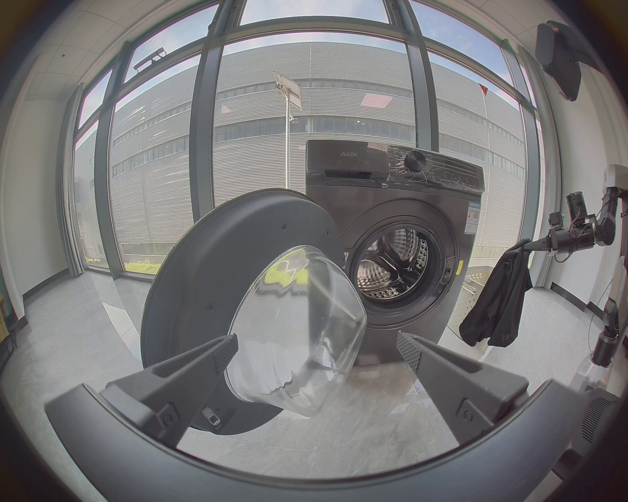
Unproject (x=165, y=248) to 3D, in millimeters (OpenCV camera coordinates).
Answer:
(-1201, -22, 1118)

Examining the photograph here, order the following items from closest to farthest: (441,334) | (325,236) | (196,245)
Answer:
(196,245), (325,236), (441,334)

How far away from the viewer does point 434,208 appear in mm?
441

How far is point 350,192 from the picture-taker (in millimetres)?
435

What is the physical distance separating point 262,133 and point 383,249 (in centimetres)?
104.3

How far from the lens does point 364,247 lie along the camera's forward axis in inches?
19.23

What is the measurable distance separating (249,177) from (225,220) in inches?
42.25

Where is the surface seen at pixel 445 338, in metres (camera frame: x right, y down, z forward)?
(0.751, 0.496, 0.756)

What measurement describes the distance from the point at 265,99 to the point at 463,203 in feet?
4.181

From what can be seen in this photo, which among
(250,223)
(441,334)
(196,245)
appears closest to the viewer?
(196,245)

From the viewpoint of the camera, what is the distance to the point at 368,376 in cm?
61.1

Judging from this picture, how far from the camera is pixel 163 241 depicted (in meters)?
1.101

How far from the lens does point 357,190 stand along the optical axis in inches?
17.00

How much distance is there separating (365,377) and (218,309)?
0.732 m

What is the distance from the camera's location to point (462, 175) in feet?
1.306

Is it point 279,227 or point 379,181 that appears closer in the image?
point 279,227

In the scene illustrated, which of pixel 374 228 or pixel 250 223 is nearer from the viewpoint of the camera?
pixel 250 223

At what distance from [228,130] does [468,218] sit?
55.94 inches

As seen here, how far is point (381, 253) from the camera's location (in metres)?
0.802

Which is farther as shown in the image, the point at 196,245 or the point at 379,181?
the point at 379,181

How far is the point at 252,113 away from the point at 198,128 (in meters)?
0.372

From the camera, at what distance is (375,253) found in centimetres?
79.5

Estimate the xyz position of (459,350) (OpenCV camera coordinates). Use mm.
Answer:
(775, 528, 652)
